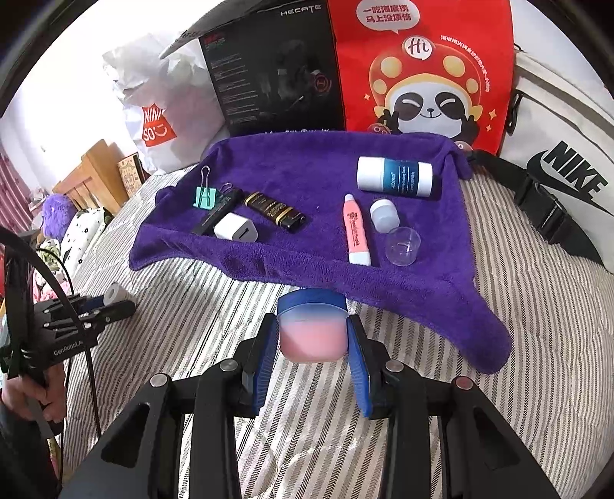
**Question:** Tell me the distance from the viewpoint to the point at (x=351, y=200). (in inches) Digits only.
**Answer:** 8.5

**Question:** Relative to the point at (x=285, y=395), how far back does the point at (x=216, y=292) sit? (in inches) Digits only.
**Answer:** 2.4

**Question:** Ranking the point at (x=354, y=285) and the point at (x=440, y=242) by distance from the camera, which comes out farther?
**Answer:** point at (x=440, y=242)

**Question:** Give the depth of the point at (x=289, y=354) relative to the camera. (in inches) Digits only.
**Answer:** 4.2

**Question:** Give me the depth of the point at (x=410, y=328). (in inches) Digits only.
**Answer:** 5.8

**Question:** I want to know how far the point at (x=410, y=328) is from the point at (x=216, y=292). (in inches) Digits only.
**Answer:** 6.4

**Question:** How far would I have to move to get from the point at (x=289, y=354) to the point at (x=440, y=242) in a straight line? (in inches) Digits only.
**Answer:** 5.9

